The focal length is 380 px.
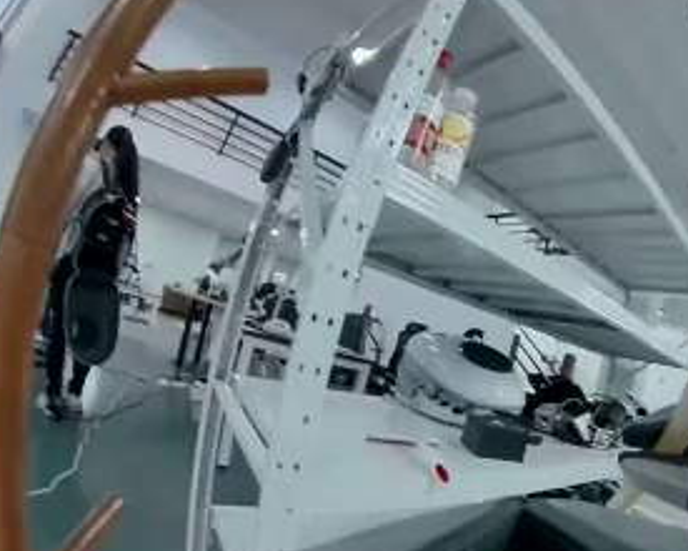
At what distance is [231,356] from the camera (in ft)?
3.238

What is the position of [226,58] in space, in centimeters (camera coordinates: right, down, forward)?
(-202.3, -330.2, 603.4)

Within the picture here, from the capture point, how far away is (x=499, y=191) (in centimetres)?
132.6

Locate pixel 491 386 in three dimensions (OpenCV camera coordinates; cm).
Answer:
(37.5, 29.8, 92.5)

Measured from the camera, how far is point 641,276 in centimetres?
152.9

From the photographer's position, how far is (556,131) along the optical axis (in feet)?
2.812

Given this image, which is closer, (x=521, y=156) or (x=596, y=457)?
(x=596, y=457)

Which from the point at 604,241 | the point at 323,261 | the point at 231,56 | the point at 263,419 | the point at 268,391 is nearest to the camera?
the point at 323,261

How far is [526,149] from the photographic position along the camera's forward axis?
1002 mm

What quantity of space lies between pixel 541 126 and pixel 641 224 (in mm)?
609

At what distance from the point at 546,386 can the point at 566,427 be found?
0.217 m

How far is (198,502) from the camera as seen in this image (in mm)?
927

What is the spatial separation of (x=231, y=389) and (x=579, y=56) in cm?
215.7

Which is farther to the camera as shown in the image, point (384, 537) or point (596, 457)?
point (596, 457)

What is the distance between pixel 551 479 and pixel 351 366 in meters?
1.640

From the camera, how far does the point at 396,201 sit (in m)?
0.499

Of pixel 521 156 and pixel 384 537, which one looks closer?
pixel 384 537

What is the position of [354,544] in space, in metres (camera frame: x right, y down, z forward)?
(-0.003, 0.063, 0.080)

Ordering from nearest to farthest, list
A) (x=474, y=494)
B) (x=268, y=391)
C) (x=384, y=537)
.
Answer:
(x=384, y=537), (x=474, y=494), (x=268, y=391)

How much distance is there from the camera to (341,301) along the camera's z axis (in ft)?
1.539

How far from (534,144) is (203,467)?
122.1 cm

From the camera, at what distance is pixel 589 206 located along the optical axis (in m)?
1.142

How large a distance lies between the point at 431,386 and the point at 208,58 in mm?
6628
